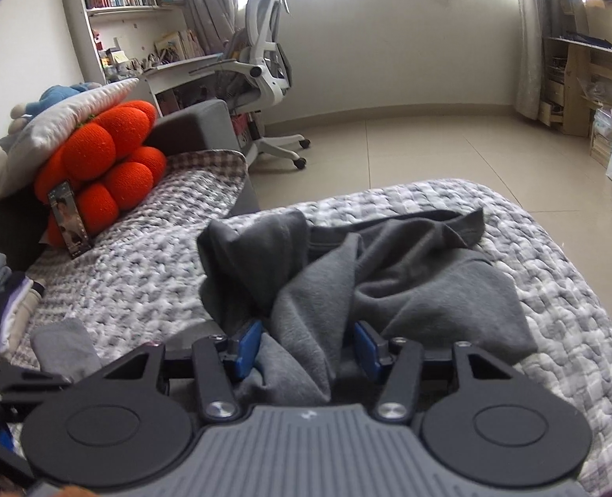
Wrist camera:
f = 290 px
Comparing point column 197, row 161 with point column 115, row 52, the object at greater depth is point column 115, row 52.
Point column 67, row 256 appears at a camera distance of 49.7 cm.
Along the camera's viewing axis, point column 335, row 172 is 138.5 cm out.
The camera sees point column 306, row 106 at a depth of 202.5 cm.
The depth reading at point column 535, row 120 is 155.8 cm.
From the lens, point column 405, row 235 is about 18.6 cm away.
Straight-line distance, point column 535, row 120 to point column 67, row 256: 270.3 cm.
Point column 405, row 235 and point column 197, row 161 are 66.2 cm apart.
